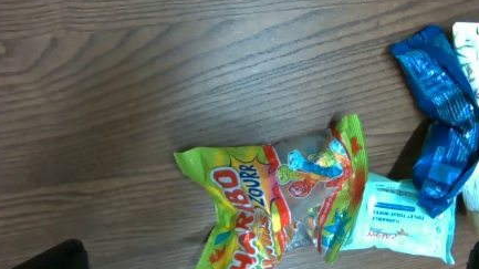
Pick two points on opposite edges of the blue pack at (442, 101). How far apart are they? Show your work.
Physical span ≈ 15.8 cm
Endpoints: (429, 25), (458, 192)
Apparent span = sqrt((458 - 429)^2 + (192 - 25)^2) = 169 px
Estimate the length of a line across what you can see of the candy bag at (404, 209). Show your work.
Physical span ≈ 6.9 cm
Endpoints: (399, 251), (408, 181)
Apparent span = sqrt((408 - 399)^2 + (251 - 181)^2) = 71 px
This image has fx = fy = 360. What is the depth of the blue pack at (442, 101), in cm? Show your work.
Depth = focal length * physical span / apparent span = 360 * 15.8 / 169 = 33.7 cm
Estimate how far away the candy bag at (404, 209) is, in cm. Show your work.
Depth = focal length * physical span / apparent span = 360 * 6.9 / 71 = 35.0 cm
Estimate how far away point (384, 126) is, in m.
0.36
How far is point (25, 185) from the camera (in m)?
0.30
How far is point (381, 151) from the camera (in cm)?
36.3
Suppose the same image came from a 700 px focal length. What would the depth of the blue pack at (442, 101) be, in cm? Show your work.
Depth = focal length * physical span / apparent span = 700 * 15.8 / 169 = 65.4 cm
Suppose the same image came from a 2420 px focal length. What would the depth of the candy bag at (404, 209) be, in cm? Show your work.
Depth = focal length * physical span / apparent span = 2420 * 6.9 / 71 = 235.2 cm
